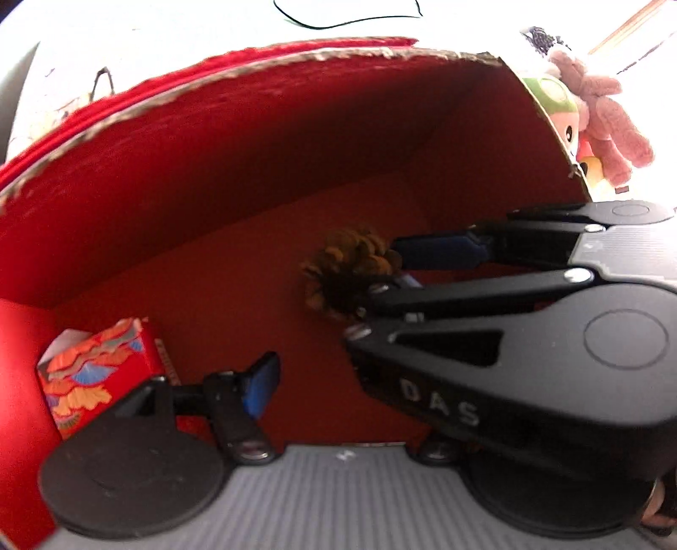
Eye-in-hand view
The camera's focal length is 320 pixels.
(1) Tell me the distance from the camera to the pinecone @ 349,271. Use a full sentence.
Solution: The range from the camera to the pinecone @ 349,271 is 15.3 cm.
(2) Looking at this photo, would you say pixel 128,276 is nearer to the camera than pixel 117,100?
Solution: nope
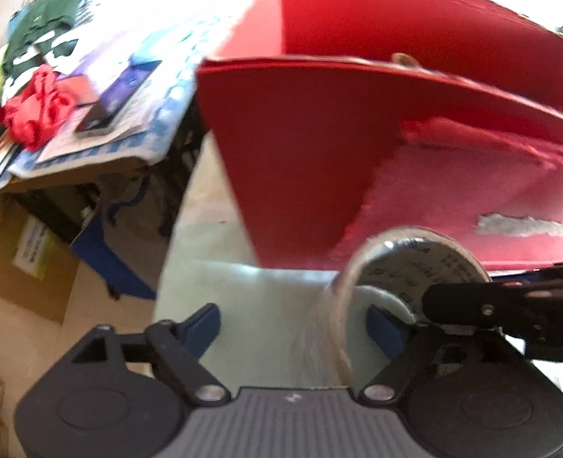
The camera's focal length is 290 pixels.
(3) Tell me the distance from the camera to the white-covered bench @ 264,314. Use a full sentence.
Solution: The range from the camera to the white-covered bench @ 264,314 is 16.0 cm.
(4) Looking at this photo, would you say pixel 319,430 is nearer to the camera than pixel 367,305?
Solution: yep
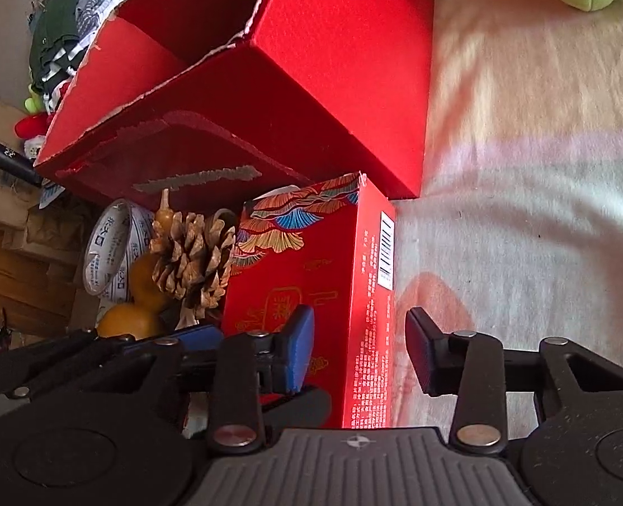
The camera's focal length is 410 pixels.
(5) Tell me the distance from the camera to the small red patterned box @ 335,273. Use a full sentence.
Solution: The range from the camera to the small red patterned box @ 335,273 is 17.7 cm.
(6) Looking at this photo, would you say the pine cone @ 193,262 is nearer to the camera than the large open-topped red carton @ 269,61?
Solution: nope
